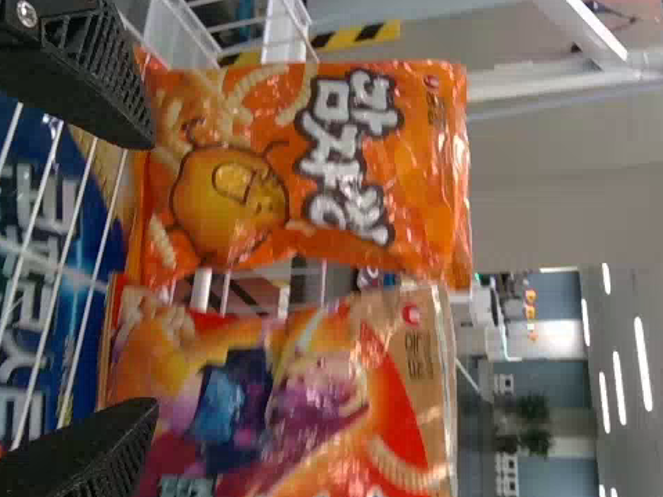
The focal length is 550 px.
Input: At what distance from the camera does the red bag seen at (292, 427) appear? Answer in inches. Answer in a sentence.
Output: Looking through the camera, the red bag seen at (292, 427) is about 10.6 inches away.
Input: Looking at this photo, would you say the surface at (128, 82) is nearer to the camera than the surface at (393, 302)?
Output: Yep
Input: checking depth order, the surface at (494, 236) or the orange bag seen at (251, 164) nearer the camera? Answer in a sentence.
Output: Between the surface at (494, 236) and the orange bag seen at (251, 164), the lens is nearest to the orange bag seen at (251, 164).
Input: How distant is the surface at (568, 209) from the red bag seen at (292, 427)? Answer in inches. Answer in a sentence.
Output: A string stretched from the red bag seen at (292, 427) to the surface at (568, 209) would measure 63.5 inches.
